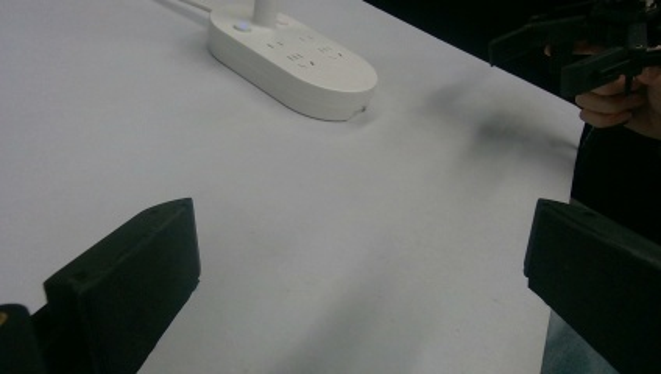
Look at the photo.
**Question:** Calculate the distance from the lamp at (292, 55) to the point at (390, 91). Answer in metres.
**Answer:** About 0.124 metres.

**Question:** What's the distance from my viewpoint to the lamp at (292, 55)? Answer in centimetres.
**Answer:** About 29.6 centimetres.

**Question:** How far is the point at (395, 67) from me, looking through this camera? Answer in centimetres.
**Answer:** About 41.9 centimetres.

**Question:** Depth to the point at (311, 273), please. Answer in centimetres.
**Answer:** About 18.2 centimetres.

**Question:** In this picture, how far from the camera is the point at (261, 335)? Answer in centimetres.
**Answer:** About 15.2 centimetres.

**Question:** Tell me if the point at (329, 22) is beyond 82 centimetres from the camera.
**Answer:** No.

